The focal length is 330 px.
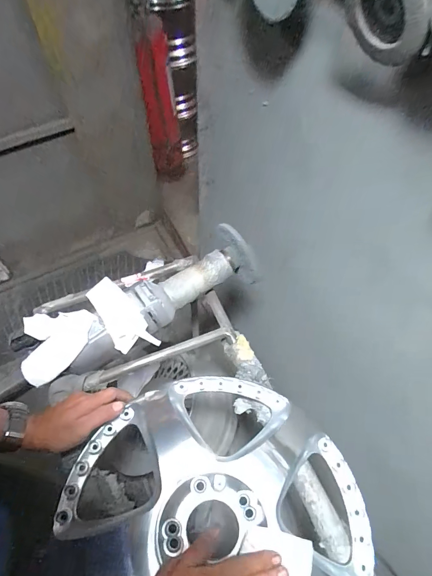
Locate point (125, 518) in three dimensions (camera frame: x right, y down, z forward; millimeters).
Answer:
(-120, 306, 392)

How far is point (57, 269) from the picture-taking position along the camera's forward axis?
4.826 ft

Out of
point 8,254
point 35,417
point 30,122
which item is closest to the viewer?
point 35,417

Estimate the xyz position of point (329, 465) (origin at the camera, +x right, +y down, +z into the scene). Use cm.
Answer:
(17.1, 27.1, 46.5)

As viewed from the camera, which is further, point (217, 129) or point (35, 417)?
point (217, 129)

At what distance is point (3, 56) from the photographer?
1.025m

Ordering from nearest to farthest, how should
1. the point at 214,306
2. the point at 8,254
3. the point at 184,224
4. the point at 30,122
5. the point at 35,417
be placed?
1. the point at 35,417
2. the point at 214,306
3. the point at 30,122
4. the point at 8,254
5. the point at 184,224

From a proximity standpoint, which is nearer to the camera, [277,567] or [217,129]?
[277,567]

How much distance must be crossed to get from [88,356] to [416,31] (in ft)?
1.887

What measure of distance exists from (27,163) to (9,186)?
11.8 centimetres

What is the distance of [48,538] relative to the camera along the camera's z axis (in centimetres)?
45.4

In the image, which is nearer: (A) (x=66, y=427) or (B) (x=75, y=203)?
(A) (x=66, y=427)

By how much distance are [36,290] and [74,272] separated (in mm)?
176

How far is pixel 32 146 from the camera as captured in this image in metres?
1.264

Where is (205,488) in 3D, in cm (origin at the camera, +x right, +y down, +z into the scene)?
(-1.6, 29.6, 44.2)

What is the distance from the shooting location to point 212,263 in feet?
2.018

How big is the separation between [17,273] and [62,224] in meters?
0.280

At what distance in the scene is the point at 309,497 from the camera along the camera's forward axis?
459 millimetres

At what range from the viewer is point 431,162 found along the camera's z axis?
0.484m

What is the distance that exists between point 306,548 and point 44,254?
1.456m

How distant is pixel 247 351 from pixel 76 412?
0.299 m

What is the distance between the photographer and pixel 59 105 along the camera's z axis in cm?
115.1

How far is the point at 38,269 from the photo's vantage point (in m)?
1.433
